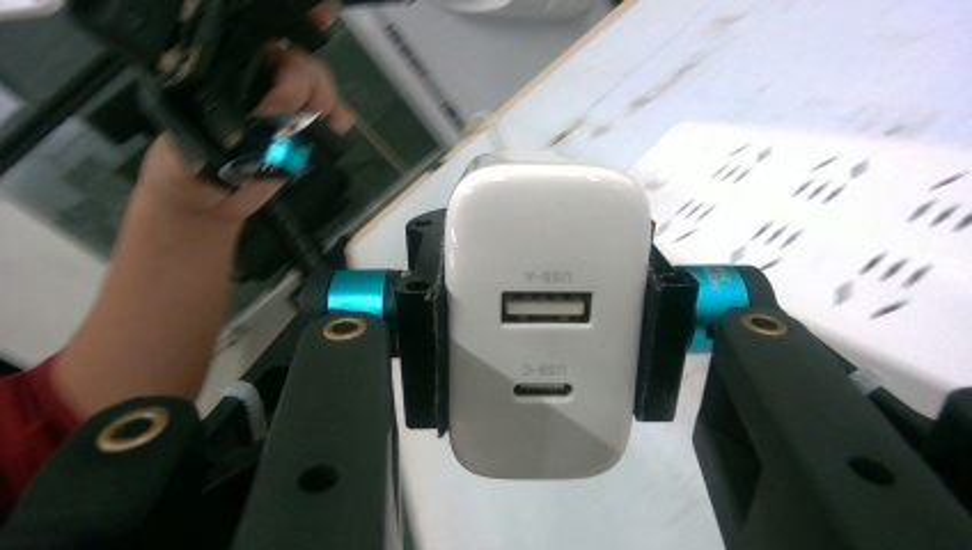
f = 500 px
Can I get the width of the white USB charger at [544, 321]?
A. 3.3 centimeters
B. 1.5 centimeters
A

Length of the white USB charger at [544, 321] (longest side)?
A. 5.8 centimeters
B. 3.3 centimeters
A

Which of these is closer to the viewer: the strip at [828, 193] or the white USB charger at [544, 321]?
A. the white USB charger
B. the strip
A

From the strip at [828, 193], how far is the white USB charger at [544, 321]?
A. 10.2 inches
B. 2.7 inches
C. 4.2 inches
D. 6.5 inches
D

